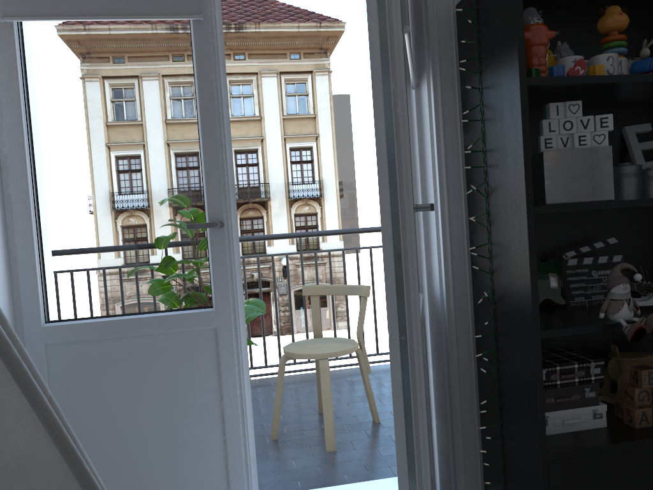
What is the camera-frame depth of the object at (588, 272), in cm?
167.5
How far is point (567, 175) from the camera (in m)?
1.422
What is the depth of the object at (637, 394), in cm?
154.7
